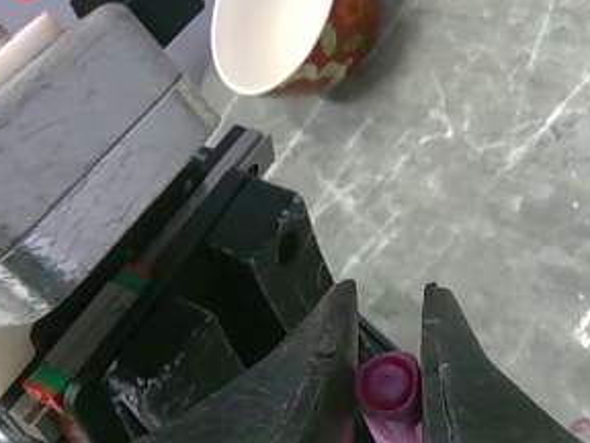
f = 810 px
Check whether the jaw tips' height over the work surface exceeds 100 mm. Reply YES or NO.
YES.
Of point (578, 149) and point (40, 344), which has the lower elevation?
Point (578, 149).
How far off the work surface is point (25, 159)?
Approx. 297 mm.
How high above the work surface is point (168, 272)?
Approx. 253 mm.
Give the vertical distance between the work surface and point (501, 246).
Approx. 0 mm.
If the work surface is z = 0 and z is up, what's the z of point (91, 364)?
Approx. 266 mm.
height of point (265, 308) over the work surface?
Approx. 233 mm.
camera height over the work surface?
Approx. 337 mm.
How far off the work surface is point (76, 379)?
Approx. 269 mm.
